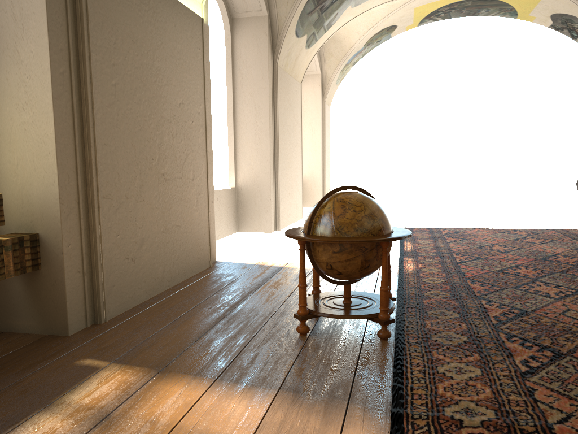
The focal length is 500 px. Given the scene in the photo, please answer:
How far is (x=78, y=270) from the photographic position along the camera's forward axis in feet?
16.7

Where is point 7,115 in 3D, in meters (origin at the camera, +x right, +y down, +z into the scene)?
(-2.71, -1.07, 4.83)

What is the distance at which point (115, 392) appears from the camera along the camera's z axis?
12.1 ft

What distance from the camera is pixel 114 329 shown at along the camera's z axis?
517cm

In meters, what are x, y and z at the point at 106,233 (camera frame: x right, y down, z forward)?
(-1.97, 0.07, 5.43)

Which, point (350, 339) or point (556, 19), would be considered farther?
point (556, 19)

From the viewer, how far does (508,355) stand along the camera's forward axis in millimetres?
4226

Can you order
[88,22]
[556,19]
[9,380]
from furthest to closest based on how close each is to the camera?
[556,19] > [88,22] > [9,380]

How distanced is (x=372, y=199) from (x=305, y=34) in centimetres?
993

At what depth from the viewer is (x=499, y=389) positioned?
362cm

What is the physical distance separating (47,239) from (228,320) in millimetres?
1998

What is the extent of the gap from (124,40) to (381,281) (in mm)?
3952

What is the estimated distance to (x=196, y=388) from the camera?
3750 millimetres

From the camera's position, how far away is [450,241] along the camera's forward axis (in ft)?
34.7

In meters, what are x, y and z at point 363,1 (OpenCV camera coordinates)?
(2.22, -6.74, 15.00)

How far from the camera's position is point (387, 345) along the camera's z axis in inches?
181

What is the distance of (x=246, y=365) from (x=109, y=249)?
226cm

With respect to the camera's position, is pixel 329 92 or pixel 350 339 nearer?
pixel 350 339

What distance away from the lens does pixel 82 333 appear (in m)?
5.06

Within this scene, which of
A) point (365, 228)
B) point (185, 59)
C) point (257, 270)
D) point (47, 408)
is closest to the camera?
point (47, 408)

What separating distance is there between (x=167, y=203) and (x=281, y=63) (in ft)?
24.2

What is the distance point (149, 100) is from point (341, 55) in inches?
561

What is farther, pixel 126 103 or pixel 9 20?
pixel 126 103
